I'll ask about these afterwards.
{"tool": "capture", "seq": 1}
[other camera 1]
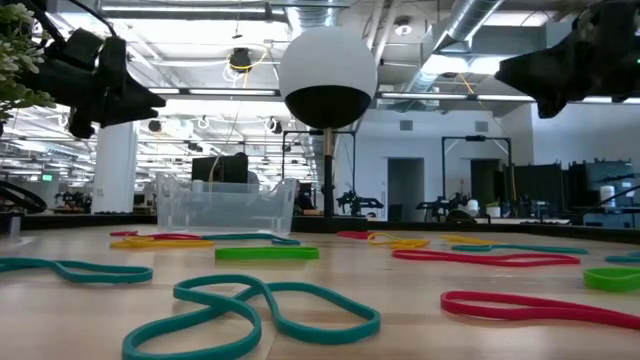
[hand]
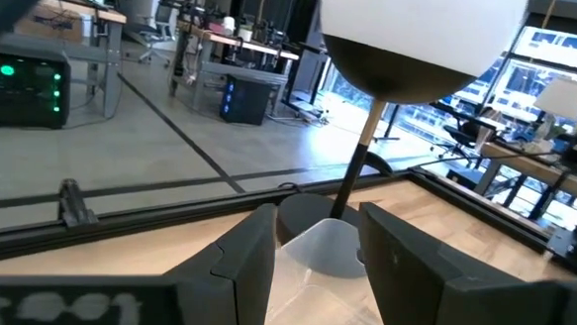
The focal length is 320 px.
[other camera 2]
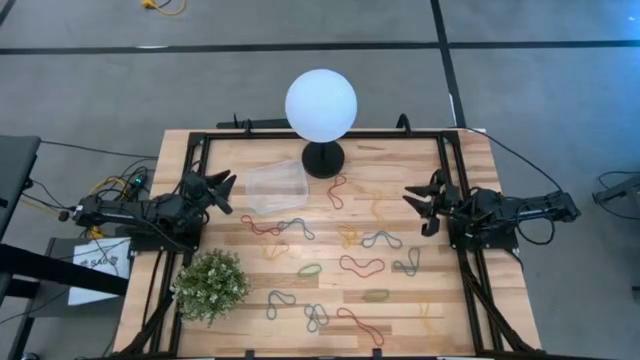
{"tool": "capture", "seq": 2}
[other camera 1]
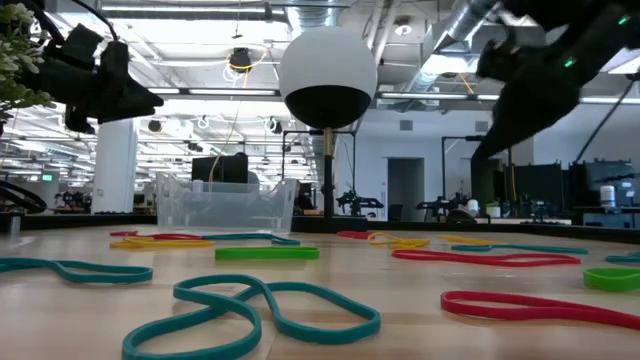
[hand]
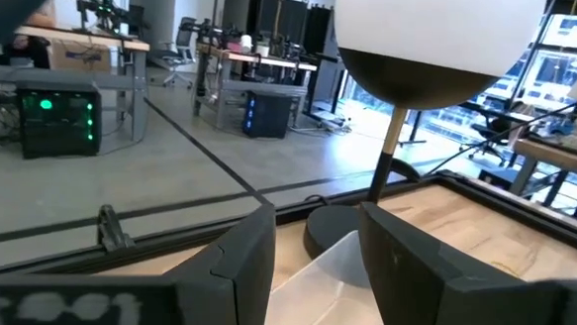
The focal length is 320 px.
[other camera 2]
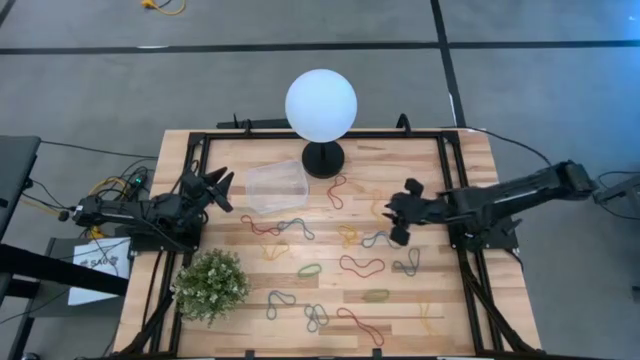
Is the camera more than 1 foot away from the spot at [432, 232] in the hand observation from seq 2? yes
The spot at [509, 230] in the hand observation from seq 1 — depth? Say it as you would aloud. two feet
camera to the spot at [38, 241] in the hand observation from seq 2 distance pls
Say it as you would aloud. five feet
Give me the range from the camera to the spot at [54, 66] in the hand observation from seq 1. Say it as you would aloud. seven feet
